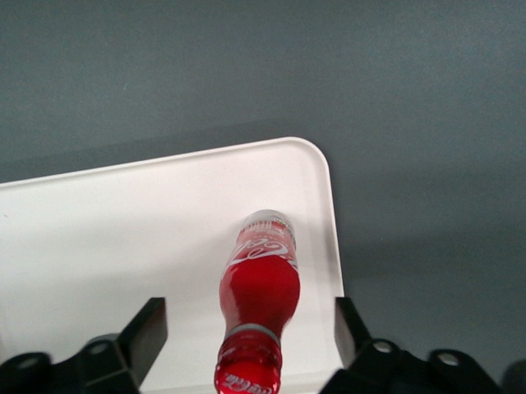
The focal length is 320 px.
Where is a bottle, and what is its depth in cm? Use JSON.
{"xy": [260, 282], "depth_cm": 17.7}
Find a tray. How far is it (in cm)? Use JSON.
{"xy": [97, 241], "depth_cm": 31.2}
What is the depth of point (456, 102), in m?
0.283
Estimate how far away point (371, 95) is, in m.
0.284
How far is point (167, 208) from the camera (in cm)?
30.5
